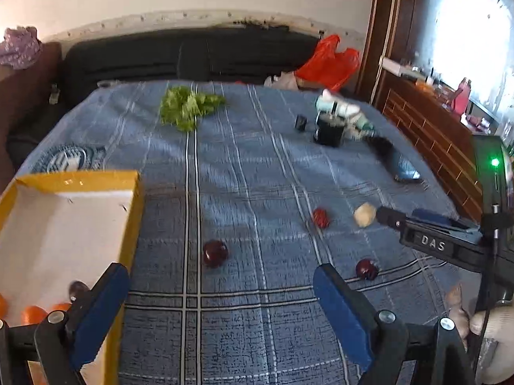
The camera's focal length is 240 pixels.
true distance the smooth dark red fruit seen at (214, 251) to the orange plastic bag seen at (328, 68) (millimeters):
1171
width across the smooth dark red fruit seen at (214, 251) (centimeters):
2.7
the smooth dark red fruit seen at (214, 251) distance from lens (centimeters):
25.1
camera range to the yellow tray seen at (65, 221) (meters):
0.284
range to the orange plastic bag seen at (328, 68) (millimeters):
1008
